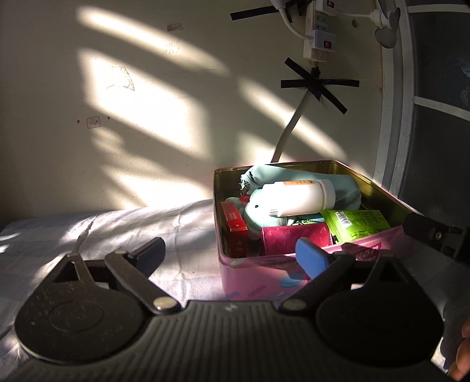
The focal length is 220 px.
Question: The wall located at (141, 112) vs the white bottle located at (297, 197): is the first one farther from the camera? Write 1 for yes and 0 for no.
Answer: 1

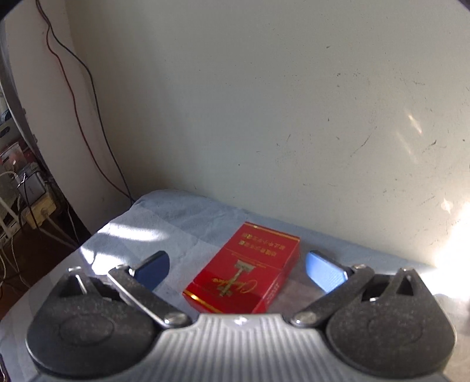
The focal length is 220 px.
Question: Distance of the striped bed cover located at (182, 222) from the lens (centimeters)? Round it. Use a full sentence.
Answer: The striped bed cover located at (182, 222) sits 23cm from the camera.

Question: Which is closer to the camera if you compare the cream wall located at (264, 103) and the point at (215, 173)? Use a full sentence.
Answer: Of the cream wall located at (264, 103) and the point at (215, 173), the camera is closer to the cream wall located at (264, 103).

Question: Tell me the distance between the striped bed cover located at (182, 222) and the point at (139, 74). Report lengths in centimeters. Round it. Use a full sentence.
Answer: As the crow flies, the striped bed cover located at (182, 222) to the point at (139, 74) is 18cm.

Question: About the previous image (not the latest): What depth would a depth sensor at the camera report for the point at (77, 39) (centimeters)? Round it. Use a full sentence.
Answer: The camera is separated from the point at (77, 39) by 30cm.

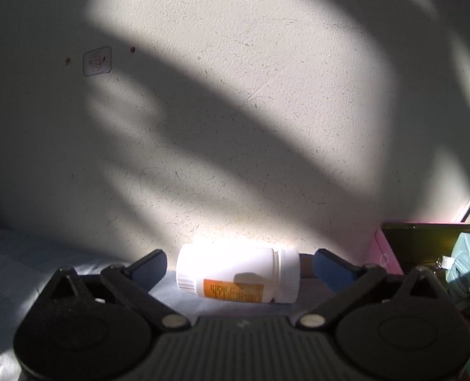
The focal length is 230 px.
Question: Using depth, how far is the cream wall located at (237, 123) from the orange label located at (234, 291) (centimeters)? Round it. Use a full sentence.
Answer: The estimated distance from the orange label located at (234, 291) to the cream wall located at (237, 123) is 12cm.

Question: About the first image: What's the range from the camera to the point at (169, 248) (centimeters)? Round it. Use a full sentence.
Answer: Along the camera's viewing axis, the point at (169, 248) is 35cm out.

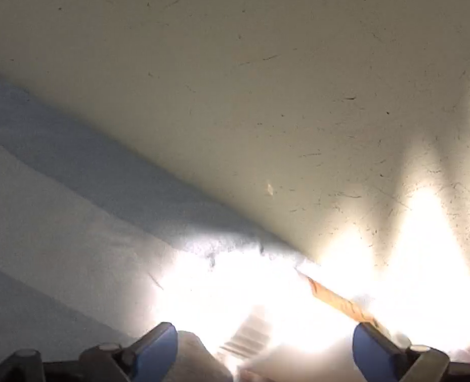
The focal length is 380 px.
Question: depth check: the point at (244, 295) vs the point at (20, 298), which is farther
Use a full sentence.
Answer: Given the point at (244, 295) and the point at (20, 298), the farther one from the lens is the point at (244, 295).

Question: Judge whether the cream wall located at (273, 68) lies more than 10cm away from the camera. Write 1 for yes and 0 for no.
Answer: 1

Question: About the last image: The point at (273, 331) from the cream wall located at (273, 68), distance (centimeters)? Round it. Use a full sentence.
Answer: The point at (273, 331) and the cream wall located at (273, 68) sit about 14cm from each other.

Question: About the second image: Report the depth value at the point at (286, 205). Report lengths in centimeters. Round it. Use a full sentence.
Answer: The estimated depth of the point at (286, 205) from the camera is 19cm.

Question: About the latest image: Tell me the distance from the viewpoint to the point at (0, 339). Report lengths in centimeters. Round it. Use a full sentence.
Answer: Along the camera's viewing axis, the point at (0, 339) is 11cm out.

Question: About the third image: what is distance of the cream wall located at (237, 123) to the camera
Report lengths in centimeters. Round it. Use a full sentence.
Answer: In camera coordinates, the cream wall located at (237, 123) has a depth of 17cm.

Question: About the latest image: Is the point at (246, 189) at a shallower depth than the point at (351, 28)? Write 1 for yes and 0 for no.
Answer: 0

